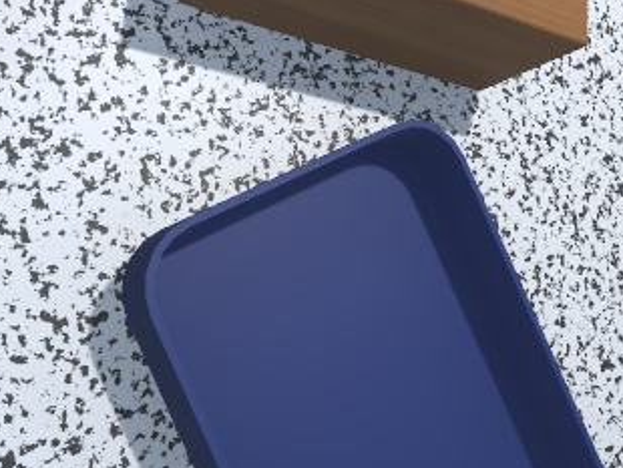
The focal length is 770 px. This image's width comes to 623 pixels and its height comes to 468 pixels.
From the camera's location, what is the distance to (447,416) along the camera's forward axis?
25.8 centimetres

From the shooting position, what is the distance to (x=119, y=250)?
8.64 inches

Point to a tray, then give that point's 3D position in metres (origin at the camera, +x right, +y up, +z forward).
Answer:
(386, 398), at (0.024, -0.051, 0.249)

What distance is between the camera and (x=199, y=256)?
8.92 inches

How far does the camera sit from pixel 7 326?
0.672 ft

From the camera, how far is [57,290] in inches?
8.32

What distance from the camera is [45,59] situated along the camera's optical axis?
0.215 metres

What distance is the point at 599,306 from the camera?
0.979 feet
